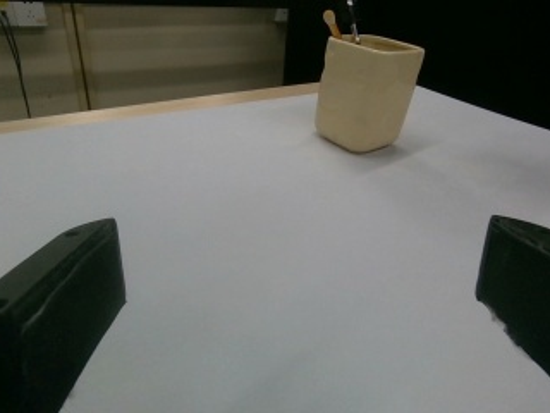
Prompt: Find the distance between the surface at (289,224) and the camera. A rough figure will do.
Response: 29 cm.

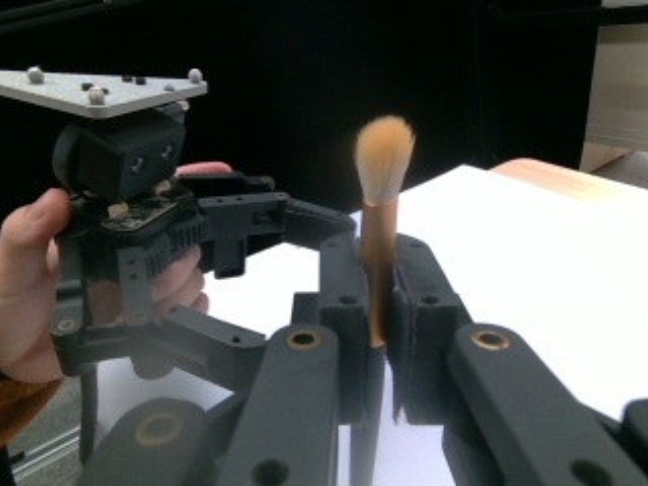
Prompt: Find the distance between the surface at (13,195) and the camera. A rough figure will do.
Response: 97 cm.

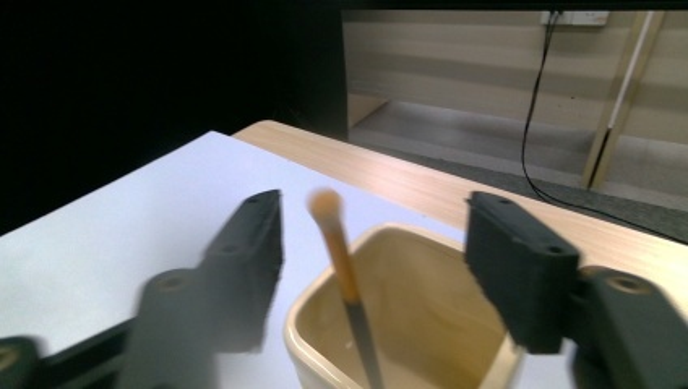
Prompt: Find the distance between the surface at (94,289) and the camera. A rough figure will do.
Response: 32 cm.

